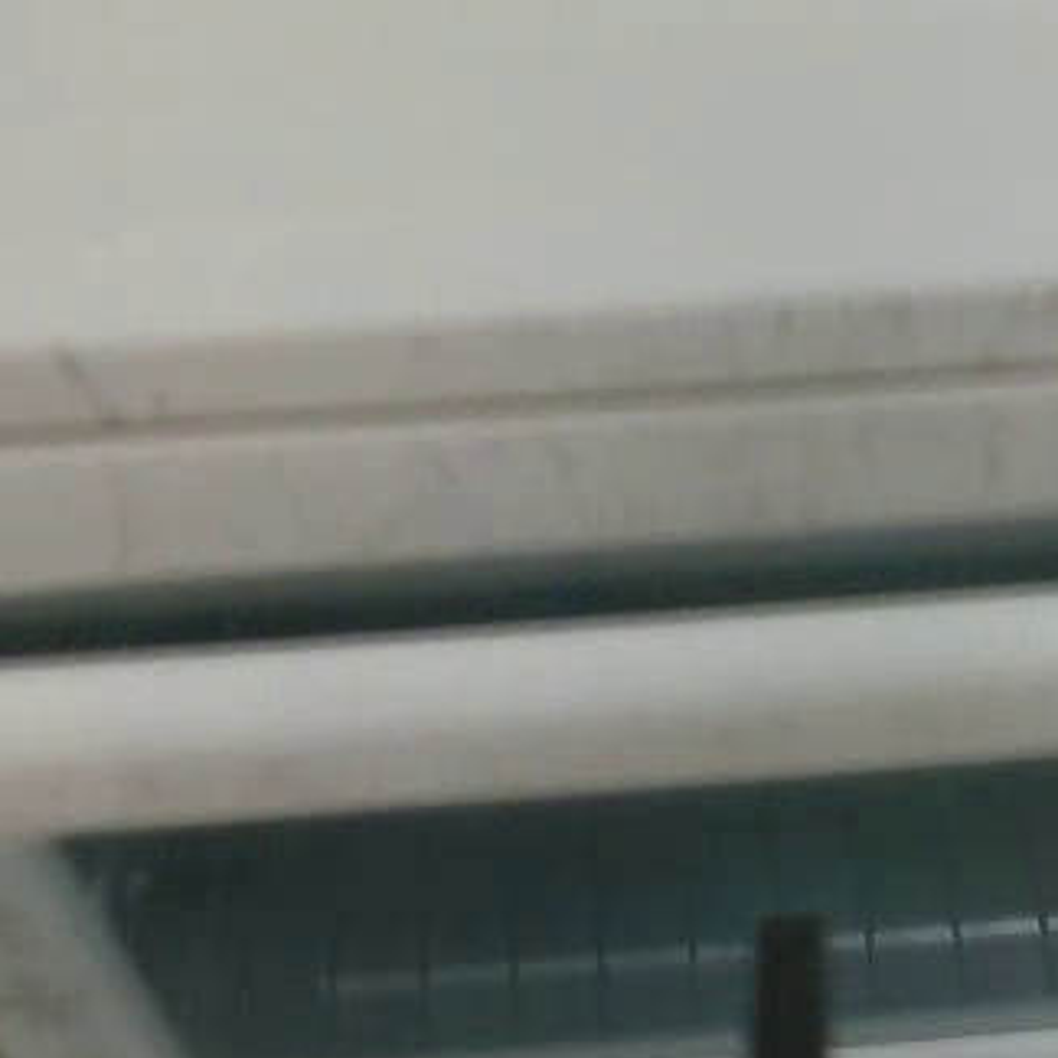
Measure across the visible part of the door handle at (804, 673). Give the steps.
Actual size ~ 2.2 cm
Edge pixels: (800, 617), (812, 773)
Apparent size = sqrt((812 - 800)**2 + (773 - 617)**2) = 156 px
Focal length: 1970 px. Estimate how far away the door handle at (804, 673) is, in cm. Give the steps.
Depth = focal length * actual size / apparent size = 1970 * 2.2 / 156 = 27.8 cm
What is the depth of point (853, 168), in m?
0.288
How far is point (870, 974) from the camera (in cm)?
54.8
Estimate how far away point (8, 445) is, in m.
0.279
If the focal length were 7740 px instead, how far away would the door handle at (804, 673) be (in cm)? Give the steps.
Depth = focal length * actual size / apparent size = 7740 * 2.2 / 156 = 109.2 cm
